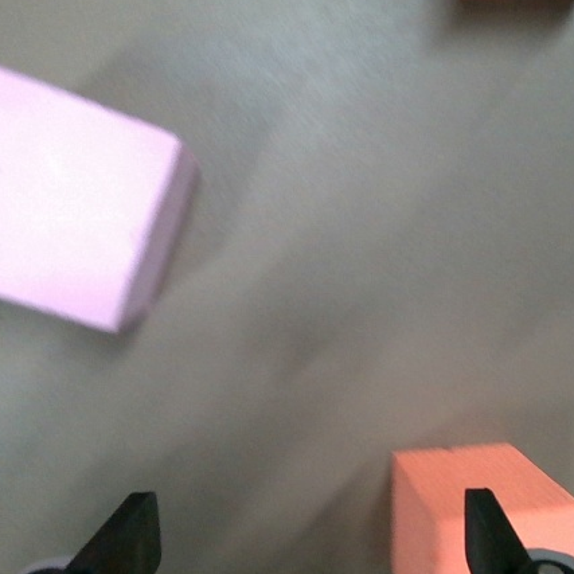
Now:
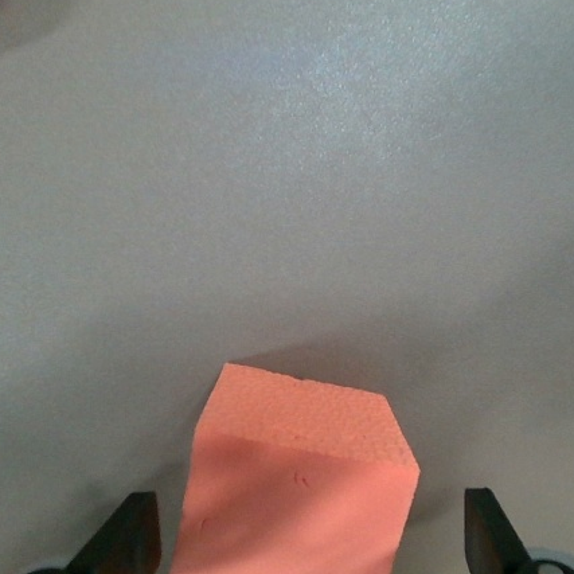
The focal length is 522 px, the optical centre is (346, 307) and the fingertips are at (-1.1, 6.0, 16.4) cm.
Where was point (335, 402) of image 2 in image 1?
[487, 463]
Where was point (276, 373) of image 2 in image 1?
[429, 448]
